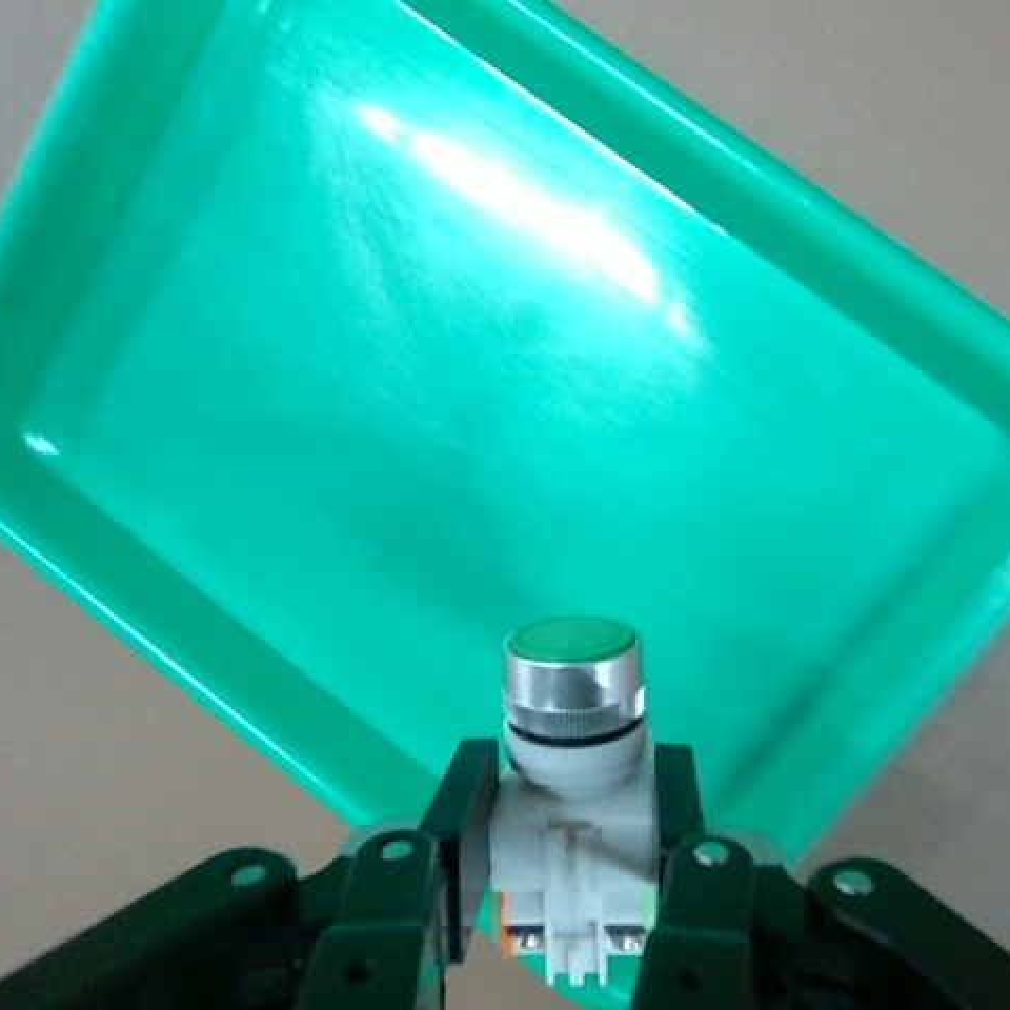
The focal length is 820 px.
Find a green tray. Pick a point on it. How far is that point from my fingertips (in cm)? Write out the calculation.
Where the fingertips would meet: at (574, 822), depth: about 16.4 cm
Green tray: at (388, 337), depth: about 27.7 cm
Ahead = object depth - fingertip depth = 27.7 - 16.4 = 11.3 cm
Right of the fingertips: about -7.0 cm
Down from the fingertips: about -12.2 cm
Total distance = sqrt(ahead^2 + right^2 + down^2) = sqrt(11.3^2 + (-7.0)^2 + (-12.2)^2) = 18.0 cm
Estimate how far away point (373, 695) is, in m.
0.296
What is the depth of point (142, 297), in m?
0.292
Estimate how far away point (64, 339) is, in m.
0.300
